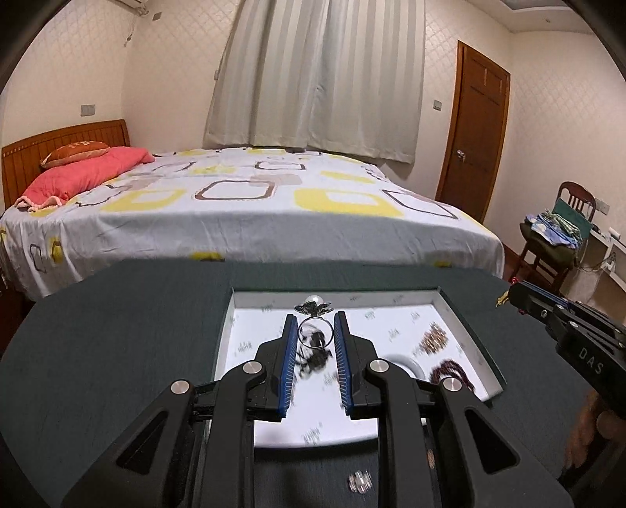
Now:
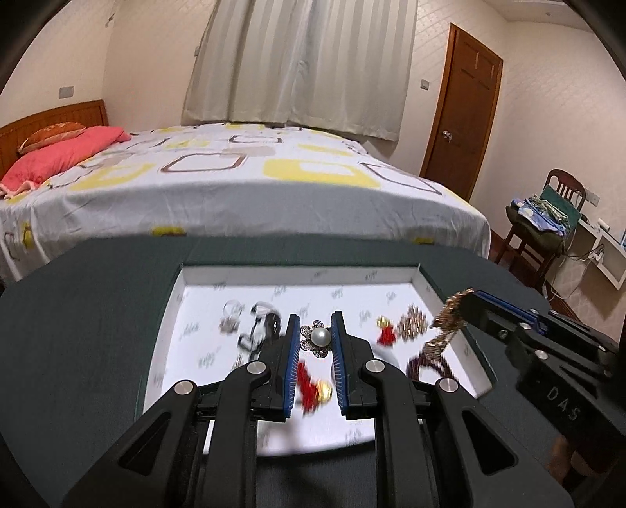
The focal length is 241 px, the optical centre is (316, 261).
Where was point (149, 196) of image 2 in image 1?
[188, 222]
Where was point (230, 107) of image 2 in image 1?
[251, 131]
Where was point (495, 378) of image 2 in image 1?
[504, 383]
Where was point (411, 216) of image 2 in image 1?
[431, 242]
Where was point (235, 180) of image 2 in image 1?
[270, 211]
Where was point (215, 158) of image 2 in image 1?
[245, 186]
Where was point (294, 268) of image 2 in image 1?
[333, 293]
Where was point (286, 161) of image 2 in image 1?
[314, 191]
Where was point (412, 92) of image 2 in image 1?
[425, 113]
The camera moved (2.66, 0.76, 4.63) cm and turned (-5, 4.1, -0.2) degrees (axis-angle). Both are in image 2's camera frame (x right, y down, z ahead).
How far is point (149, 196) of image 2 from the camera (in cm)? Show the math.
Same point in image 1: (188, 222)
Lens distortion: too large to triangulate
Depth ≈ 38.3 cm
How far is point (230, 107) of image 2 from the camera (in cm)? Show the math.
Same point in image 1: (251, 131)
Lens distortion: too large to triangulate
Depth ≈ 136.2 cm
